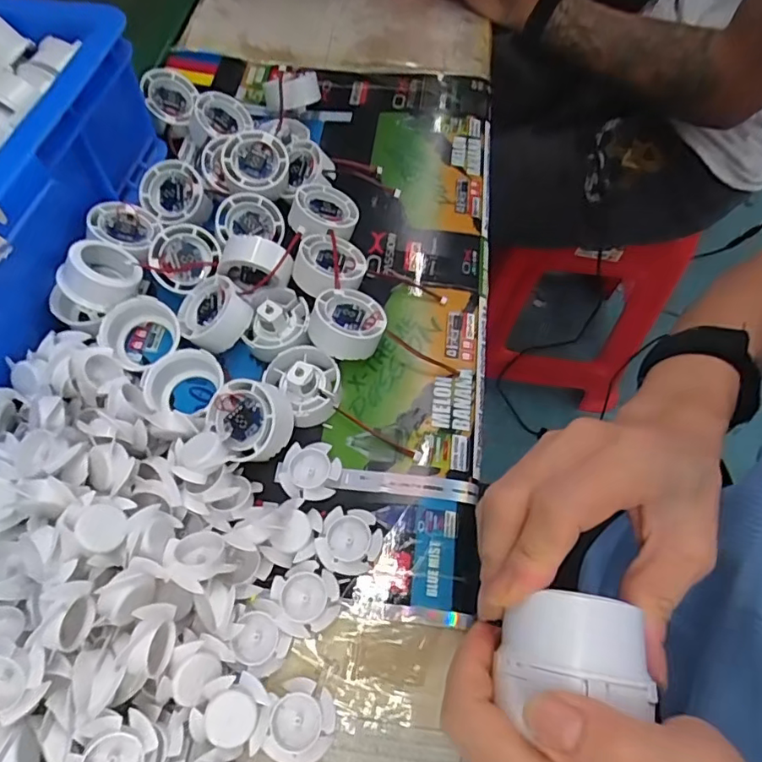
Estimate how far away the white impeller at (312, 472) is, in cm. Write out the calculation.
Edge pixels: (276, 472), (341, 472)
Actual size ~ 4.4 cm
Size in the image = 341 - 276 = 65 px
Focal length ~ 530 px
Distance = focal length * actual size / size in the image = 530 * 4.4 / 65 = 35.9 cm
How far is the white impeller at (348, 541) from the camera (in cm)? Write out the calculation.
Edge pixels: (314, 541), (382, 541)
Actual size ~ 4.3 cm
Size in the image = 382 - 314 = 68 px
Distance = focal length * actual size / size in the image = 530 * 4.3 / 68 = 33.5 cm
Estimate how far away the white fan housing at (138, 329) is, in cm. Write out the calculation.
Edge pixels: (116, 357), (167, 306)
Actual size ~ 5.3 cm
Size in the image = sqrt((167 - 116)**2 + (357 - 306)**2) = 72 px
Distance = focal length * actual size / size in the image = 530 * 5.3 / 72 = 39.0 cm
